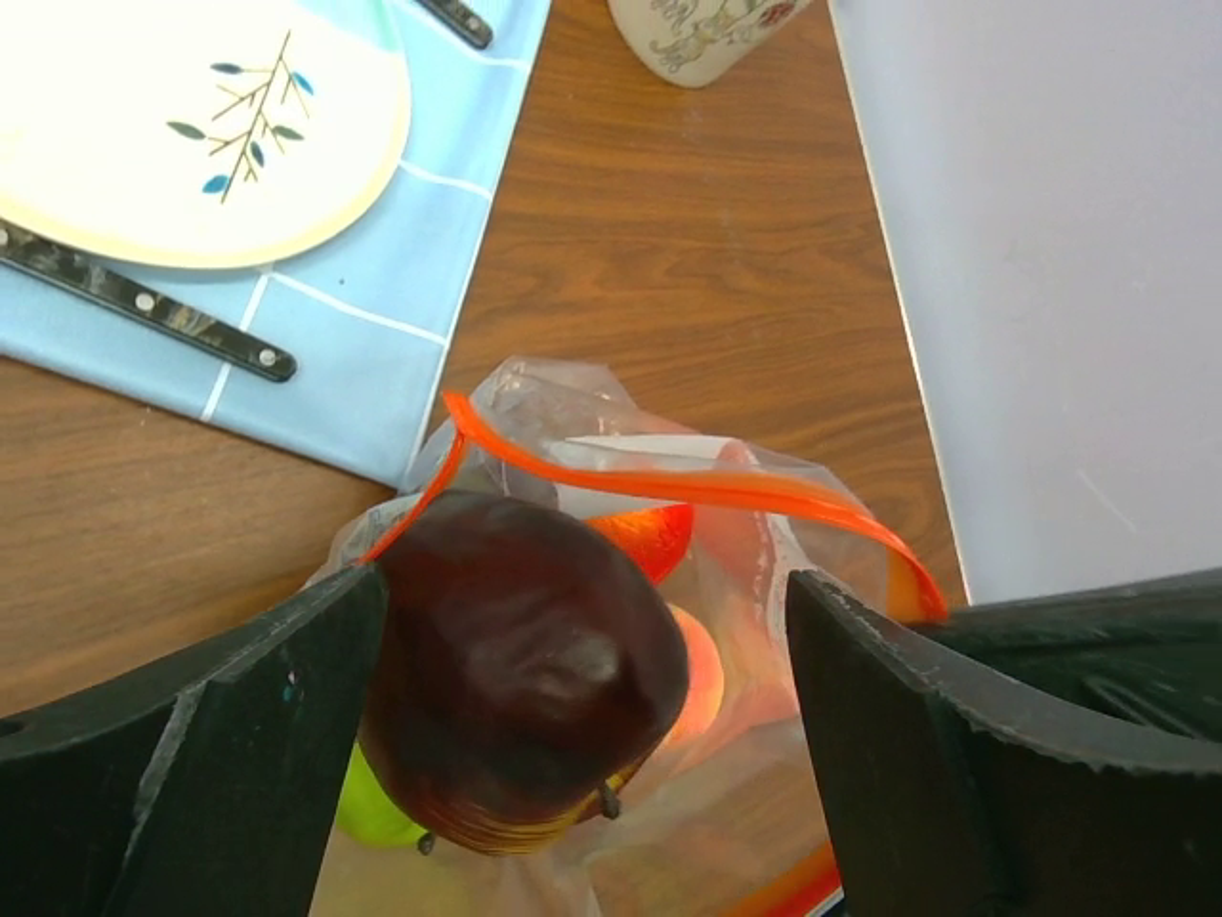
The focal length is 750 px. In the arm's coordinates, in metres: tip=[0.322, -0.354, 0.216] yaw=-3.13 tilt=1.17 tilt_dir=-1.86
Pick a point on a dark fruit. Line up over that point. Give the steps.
Dark fruit: pixel (527, 682)
Spot straight below the gripper: (552, 590)
Offset right in the picture ≈ -0.007 m
Offset up in the picture ≈ -0.019 m
Picture right, in the arm's axes = (cos(yaw), sin(yaw)) = (cos(-3.13), sin(-3.13)) = (-1.000, -0.012)
Picture up, in the arm's axes = (-sin(yaw), cos(yaw)) = (0.012, -1.000)
Move = offset right × picture right + offset up × picture up = -0.007 × (-1.000, -0.012) + (-0.019) × (0.012, -1.000) = (0.007, 0.019) m
Goal = tip + move = (0.322, -0.354) + (0.007, 0.019) = (0.329, -0.335) m
Distance to move = √(0.007² + 0.019²) = 0.02025 m
Lined up to begin with (within 0.02 m)? 0.02025 ≥ 0.02, so no
